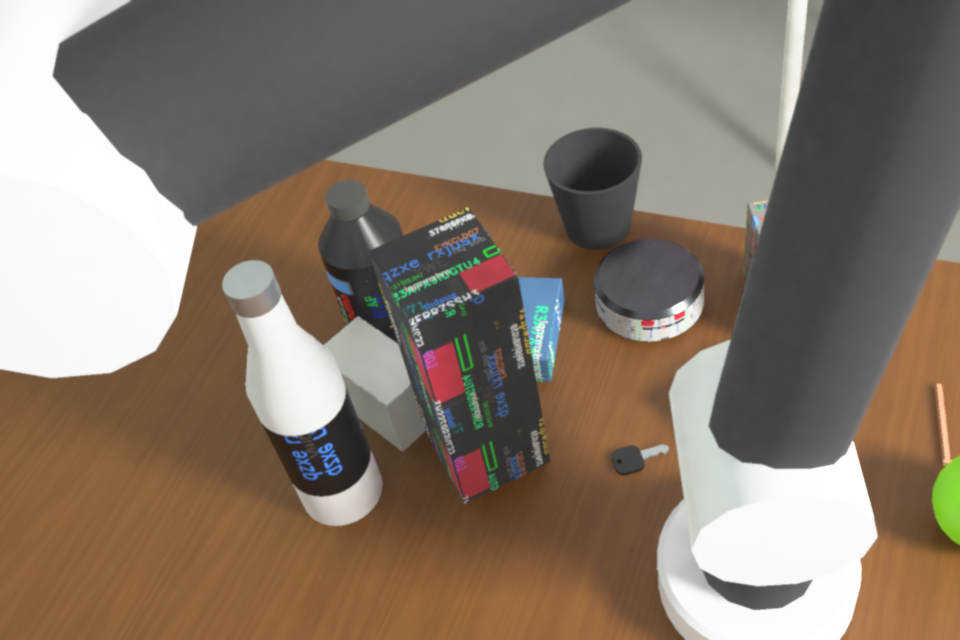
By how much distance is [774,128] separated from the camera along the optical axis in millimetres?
2007

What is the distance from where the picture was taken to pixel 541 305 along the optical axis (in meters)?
0.862

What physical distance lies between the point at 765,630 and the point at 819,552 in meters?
0.100

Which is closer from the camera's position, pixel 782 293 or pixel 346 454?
pixel 782 293

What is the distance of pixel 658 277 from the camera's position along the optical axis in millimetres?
855

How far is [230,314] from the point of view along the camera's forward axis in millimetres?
943

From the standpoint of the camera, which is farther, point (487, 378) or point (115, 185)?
point (487, 378)

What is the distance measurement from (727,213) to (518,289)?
51.30 inches

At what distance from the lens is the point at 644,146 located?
2.026m

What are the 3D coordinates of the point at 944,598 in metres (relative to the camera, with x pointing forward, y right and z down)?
(0.695, 0.292, 0.175)

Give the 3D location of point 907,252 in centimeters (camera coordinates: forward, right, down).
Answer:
(43.5, 16.8, -2.7)

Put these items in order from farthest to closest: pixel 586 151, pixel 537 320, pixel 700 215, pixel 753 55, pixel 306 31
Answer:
pixel 753 55
pixel 700 215
pixel 586 151
pixel 537 320
pixel 306 31

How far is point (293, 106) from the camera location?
329mm

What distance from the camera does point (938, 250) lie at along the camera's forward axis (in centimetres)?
45.4

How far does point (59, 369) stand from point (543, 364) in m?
0.495

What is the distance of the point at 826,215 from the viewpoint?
0.429 meters

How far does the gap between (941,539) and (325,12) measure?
1.903 ft
